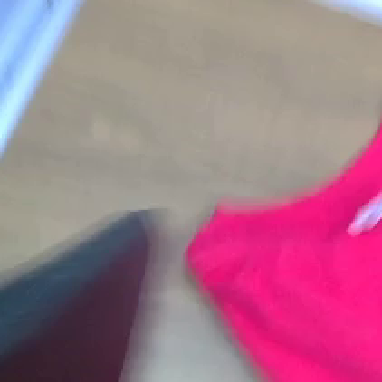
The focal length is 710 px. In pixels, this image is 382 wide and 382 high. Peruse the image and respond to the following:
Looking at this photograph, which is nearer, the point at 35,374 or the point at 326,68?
the point at 35,374

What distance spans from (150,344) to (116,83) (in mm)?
161

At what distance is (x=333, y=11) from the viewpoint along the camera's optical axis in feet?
1.596

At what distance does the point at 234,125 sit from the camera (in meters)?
0.450

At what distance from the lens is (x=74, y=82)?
1.493ft

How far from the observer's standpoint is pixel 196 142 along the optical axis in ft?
1.456

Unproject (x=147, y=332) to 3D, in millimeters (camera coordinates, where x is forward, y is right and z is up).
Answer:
(402, -21, -76)

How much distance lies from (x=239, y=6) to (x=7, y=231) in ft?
0.678

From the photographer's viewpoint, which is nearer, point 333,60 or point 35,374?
point 35,374

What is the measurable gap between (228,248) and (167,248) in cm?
3.5

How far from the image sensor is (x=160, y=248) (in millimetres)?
419

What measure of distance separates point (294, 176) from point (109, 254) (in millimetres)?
318

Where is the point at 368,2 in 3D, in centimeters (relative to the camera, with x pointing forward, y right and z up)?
(49.1, 12.6, 13.6)

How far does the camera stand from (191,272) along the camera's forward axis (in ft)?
1.358

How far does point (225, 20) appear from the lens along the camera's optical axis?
47.8cm

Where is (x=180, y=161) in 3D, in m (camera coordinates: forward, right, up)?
(0.439, -0.005, 0.018)

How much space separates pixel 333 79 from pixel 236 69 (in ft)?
0.215

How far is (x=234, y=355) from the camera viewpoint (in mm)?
399

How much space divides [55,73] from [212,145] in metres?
0.106

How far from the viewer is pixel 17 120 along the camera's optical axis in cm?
44.4
